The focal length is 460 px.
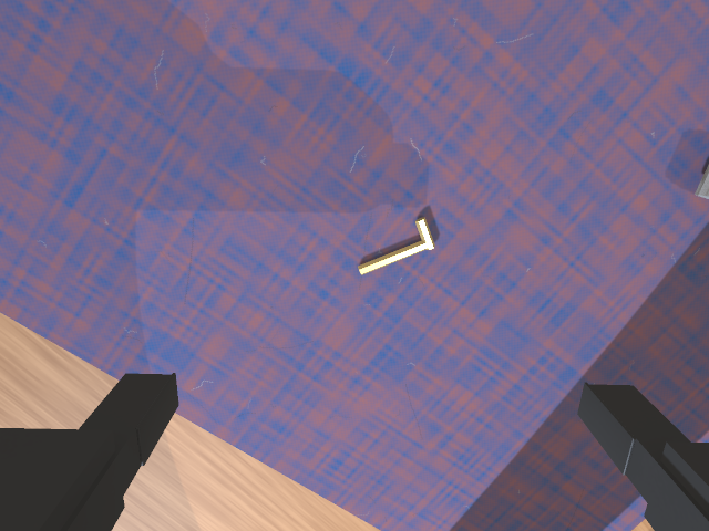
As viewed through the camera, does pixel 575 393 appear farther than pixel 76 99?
Yes

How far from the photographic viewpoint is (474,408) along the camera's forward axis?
259mm

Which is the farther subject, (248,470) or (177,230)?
(248,470)

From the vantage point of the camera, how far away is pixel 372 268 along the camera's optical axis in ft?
0.74

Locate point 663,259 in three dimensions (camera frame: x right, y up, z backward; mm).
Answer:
(159, 3, -237)

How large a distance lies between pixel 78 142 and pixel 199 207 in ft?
0.19

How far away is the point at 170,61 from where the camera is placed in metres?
0.20

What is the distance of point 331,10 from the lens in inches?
7.67

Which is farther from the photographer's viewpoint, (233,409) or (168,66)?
(233,409)

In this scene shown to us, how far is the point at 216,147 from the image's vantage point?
0.685 feet

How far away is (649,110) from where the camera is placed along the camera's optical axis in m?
0.21

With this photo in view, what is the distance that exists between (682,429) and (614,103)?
0.20 metres

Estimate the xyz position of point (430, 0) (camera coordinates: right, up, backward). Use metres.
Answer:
(0.032, 0.113, -0.196)

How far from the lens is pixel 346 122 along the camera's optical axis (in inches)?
8.21

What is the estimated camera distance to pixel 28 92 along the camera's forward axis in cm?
19.8

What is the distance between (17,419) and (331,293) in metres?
0.18

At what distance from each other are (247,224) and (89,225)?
7.3cm

